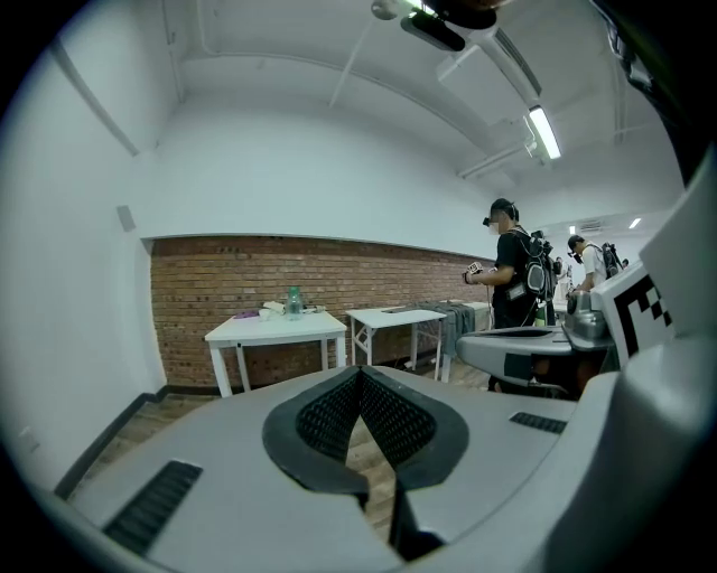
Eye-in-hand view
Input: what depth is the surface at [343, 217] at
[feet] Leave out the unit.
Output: 4.9
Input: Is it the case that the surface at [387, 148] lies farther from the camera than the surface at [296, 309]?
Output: yes
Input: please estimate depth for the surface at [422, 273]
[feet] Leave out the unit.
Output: 6.8
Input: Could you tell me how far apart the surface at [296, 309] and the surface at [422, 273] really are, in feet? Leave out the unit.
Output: 5.2
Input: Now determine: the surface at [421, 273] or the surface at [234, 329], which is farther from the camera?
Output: surface at [421, 273]
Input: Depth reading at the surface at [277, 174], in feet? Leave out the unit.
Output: 4.0
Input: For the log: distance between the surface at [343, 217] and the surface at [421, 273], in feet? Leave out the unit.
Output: 3.9
